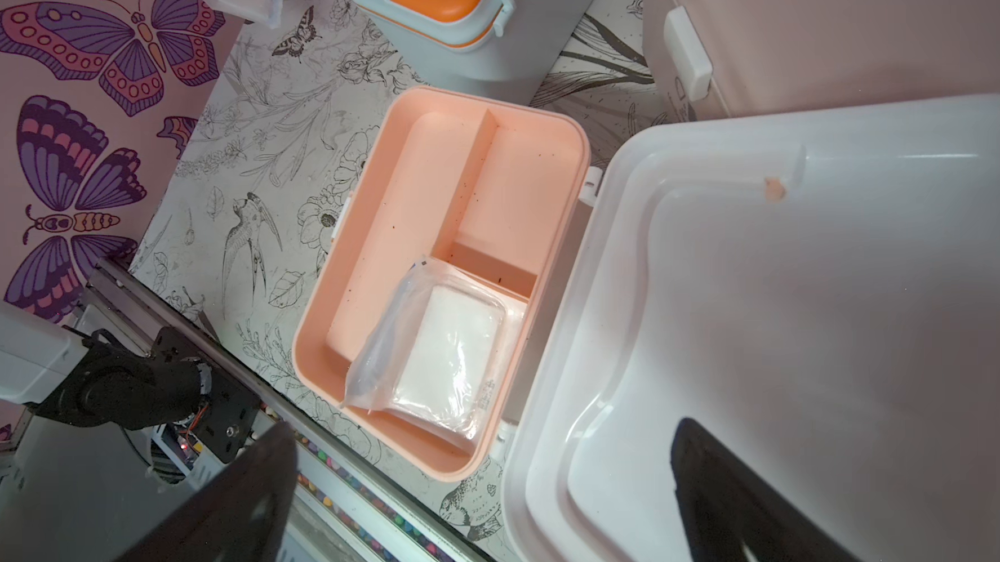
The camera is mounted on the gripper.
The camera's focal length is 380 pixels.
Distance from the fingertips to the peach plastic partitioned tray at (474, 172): 20 cm.
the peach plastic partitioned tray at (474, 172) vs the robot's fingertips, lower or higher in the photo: Higher.
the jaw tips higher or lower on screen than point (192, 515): Higher.
